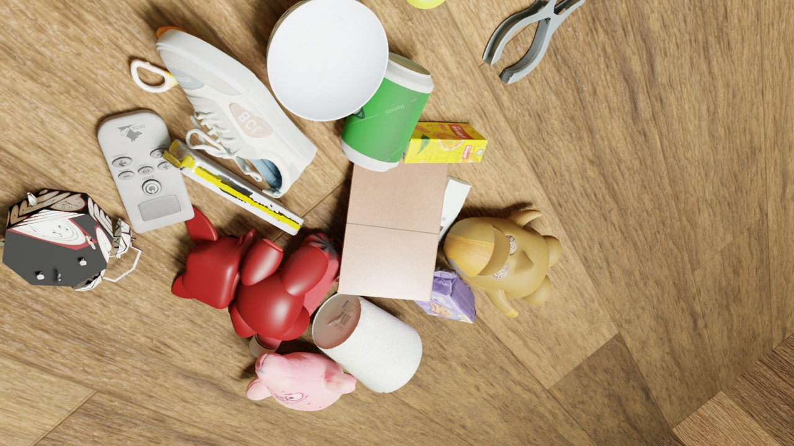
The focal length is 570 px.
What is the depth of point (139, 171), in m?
0.674
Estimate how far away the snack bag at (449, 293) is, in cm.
98.8
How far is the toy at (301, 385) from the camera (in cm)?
93.5
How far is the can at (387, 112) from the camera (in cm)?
74.8
